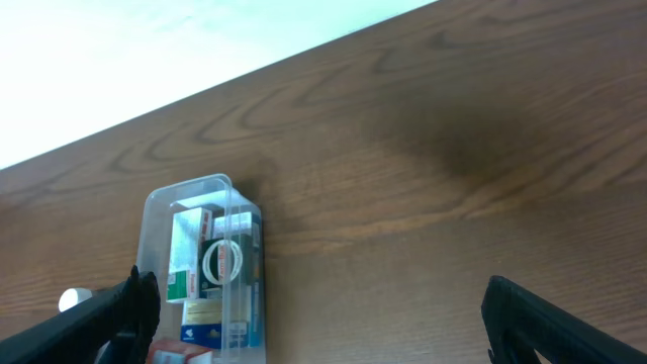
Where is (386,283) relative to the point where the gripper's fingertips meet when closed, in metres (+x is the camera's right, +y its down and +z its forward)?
(0.079, 0.088, 0.295)

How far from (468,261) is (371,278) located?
0.370 ft

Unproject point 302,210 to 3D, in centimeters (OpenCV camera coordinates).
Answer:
(-2.5, 4.3, 46.4)

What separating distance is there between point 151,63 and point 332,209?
399 millimetres

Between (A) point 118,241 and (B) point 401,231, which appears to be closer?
(B) point 401,231

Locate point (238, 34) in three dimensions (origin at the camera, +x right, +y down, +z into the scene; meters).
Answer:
(-0.133, -0.234, 0.525)

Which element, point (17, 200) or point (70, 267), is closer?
point (70, 267)

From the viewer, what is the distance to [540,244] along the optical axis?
1.151ft

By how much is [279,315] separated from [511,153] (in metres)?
0.35

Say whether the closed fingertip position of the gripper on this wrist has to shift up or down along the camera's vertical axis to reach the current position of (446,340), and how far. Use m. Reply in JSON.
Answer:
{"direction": "down", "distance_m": 0.136}

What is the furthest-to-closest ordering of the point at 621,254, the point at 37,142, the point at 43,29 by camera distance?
the point at 37,142 > the point at 43,29 > the point at 621,254

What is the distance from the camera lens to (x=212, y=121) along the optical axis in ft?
1.94

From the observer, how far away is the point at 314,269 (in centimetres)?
42.6

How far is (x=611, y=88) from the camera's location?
1.255ft

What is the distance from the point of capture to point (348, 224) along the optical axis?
43.3 centimetres

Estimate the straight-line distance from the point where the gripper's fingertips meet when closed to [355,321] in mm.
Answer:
323

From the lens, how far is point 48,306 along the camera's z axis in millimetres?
564

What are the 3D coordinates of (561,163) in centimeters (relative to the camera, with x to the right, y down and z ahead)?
(27.6, -2.0, 37.2)

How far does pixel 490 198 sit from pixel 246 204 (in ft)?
1.01

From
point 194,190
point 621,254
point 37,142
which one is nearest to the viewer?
point 621,254

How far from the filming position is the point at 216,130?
1.899 ft

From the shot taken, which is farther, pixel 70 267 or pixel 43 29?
pixel 70 267

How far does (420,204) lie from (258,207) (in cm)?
22.8

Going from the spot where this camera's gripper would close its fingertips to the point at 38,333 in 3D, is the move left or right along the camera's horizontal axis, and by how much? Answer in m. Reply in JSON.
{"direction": "left", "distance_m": 0.052}

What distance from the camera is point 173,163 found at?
23.08 inches

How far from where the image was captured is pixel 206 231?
1.441 feet

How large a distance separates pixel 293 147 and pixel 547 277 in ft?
1.18
